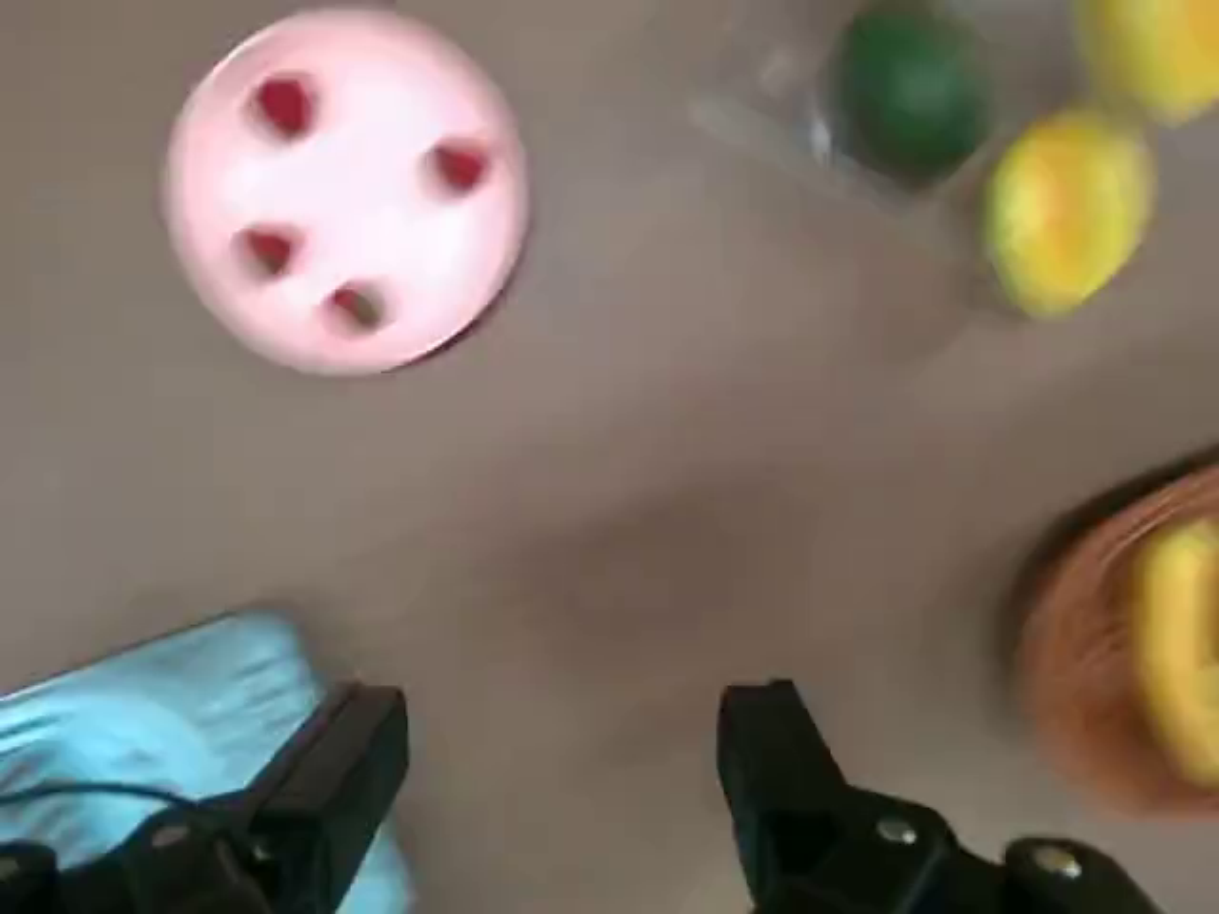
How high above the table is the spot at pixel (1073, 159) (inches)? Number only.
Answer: 3.3
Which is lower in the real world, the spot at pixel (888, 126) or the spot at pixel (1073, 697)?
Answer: spot at pixel (1073, 697)
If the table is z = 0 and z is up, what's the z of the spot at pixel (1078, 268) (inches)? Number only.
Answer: 3.3
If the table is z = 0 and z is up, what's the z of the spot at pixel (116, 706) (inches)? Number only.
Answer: 7.1
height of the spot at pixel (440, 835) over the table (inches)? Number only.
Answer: 0.0
